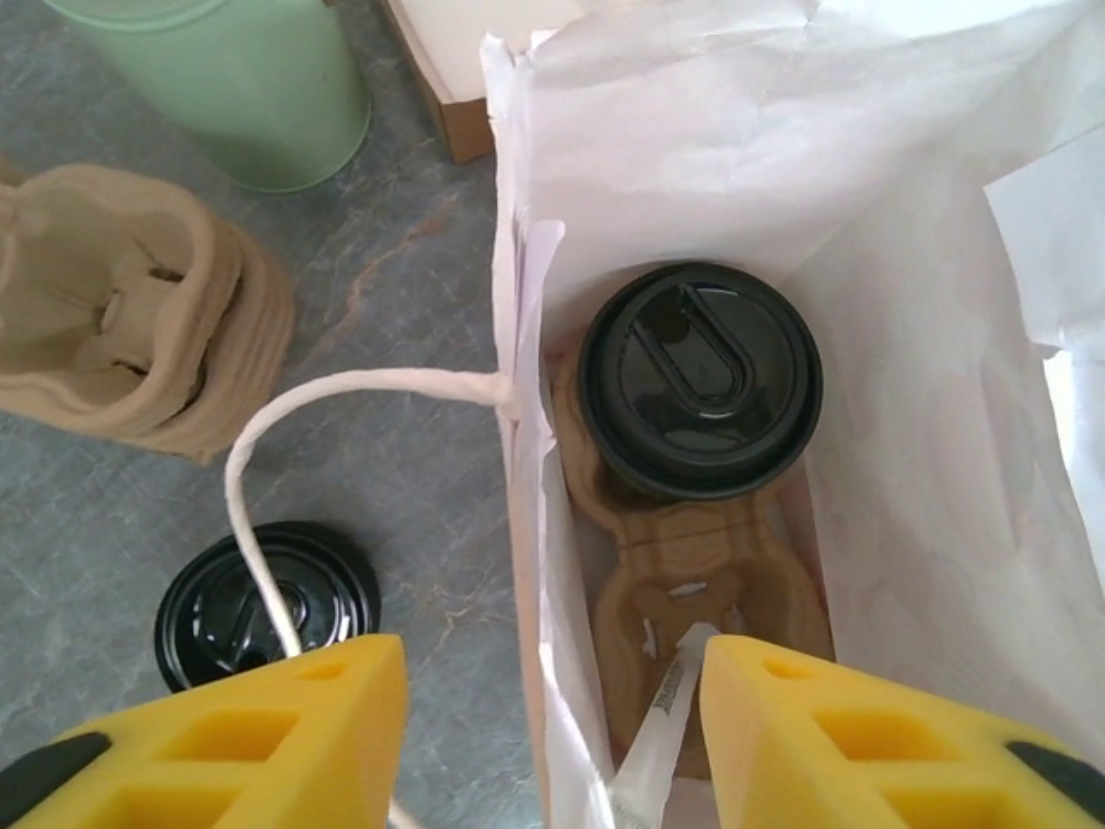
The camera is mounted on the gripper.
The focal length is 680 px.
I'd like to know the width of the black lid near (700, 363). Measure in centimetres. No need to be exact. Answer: Something like 8 centimetres.
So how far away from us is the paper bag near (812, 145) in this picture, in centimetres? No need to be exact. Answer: The camera is 17 centimetres from the paper bag near (812, 145).
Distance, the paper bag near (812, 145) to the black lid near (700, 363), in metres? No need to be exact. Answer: I get 0.08 metres.
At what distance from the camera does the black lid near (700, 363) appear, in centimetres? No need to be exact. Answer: About 24 centimetres from the camera.
